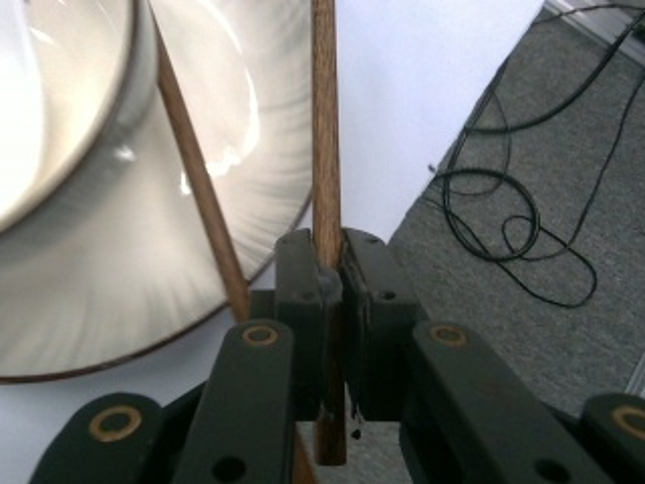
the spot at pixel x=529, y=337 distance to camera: 87.2cm
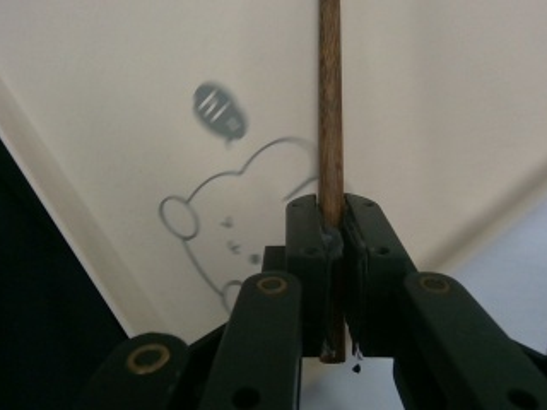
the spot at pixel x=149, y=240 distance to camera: 17.5cm
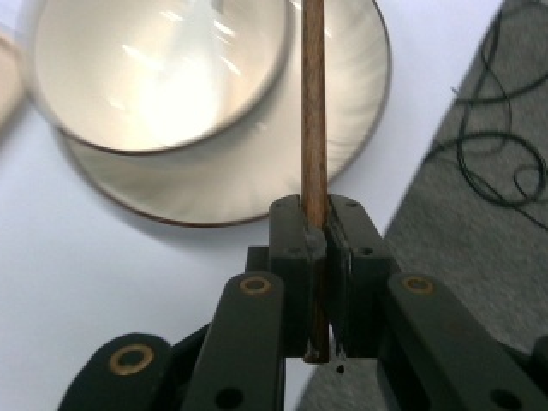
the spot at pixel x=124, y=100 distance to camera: 18.7cm
